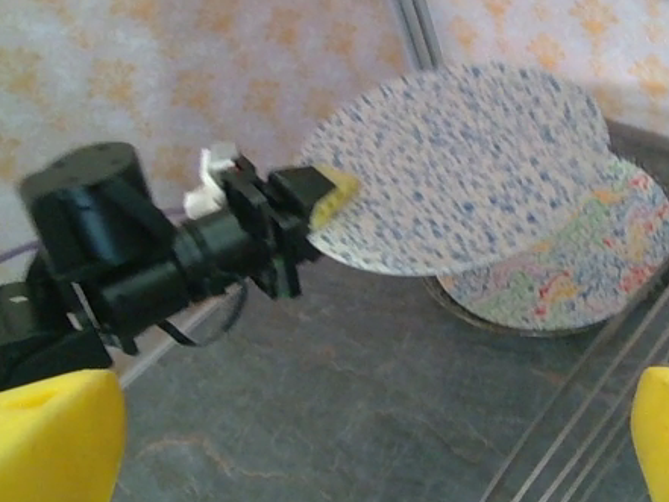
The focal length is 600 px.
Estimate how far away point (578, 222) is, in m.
0.62
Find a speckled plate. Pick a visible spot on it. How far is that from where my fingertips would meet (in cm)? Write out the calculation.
Where the fingertips would meet: at (378, 397), depth ≈ 9.3 cm
Speckled plate: at (472, 160), depth ≈ 46.5 cm
Ahead = object depth - fingertip depth = 46.5 - 9.3 = 37.2 cm
Right of the fingertips ≈ 7.5 cm
Down from the fingertips ≈ -4.6 cm
Straight-line distance = sqrt(ahead^2 + right^2 + down^2) = sqrt(37.2^2 + 7.5^2 + (-4.6)^2) = 38.2 cm
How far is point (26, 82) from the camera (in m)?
0.60
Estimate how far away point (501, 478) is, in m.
0.48
